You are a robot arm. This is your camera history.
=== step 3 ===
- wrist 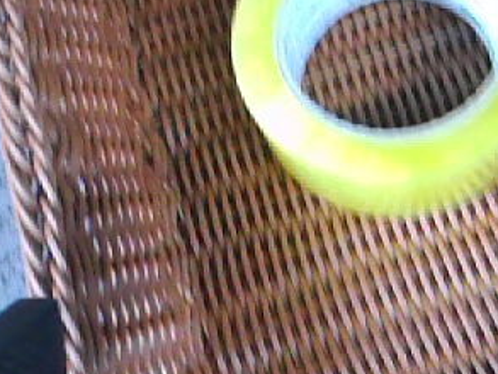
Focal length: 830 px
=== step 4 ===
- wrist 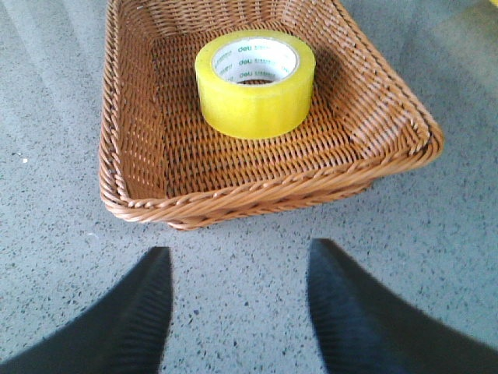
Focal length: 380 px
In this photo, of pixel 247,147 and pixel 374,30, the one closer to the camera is pixel 247,147.
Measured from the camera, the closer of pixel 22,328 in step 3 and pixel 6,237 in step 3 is pixel 22,328 in step 3.
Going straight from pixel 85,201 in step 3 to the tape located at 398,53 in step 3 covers 13 centimetres.
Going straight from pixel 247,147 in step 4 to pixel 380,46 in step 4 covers 24 centimetres.
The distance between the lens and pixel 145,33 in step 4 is 46 centimetres.
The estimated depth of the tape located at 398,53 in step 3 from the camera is 33 centimetres.
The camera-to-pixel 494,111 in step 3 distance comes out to 26 centimetres.
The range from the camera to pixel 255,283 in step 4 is 27 centimetres.
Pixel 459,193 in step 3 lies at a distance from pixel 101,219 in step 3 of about 13 centimetres.
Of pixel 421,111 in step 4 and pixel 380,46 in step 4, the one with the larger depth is pixel 380,46 in step 4.
